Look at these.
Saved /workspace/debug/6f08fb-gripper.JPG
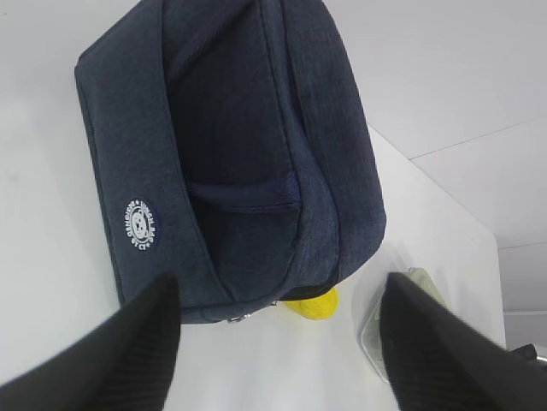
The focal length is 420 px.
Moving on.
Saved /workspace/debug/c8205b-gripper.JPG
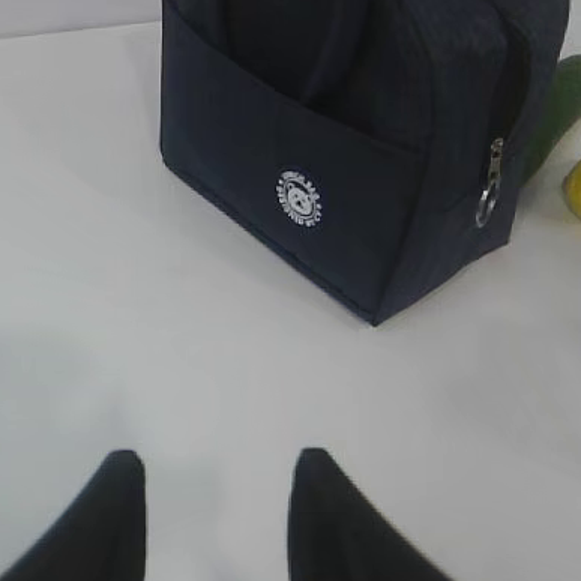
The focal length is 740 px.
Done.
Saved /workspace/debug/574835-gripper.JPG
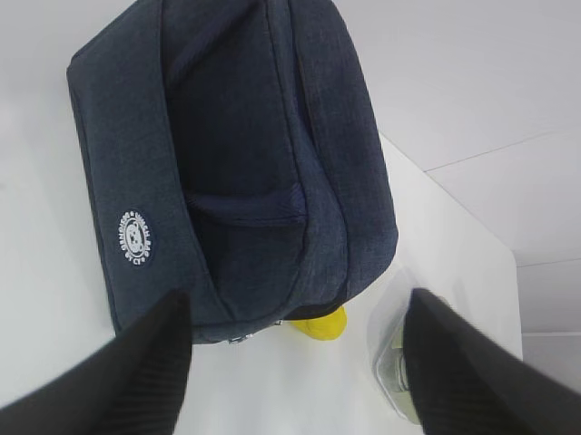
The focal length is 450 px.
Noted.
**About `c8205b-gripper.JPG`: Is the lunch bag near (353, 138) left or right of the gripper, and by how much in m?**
Right: 0.070m.

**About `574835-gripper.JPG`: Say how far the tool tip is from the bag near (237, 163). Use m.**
About 0.127m.

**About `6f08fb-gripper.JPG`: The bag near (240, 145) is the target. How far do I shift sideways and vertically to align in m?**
Left: 0.021m, up: 0.013m.

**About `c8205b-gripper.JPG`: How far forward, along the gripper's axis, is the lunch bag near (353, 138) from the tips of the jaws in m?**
About 0.270m.

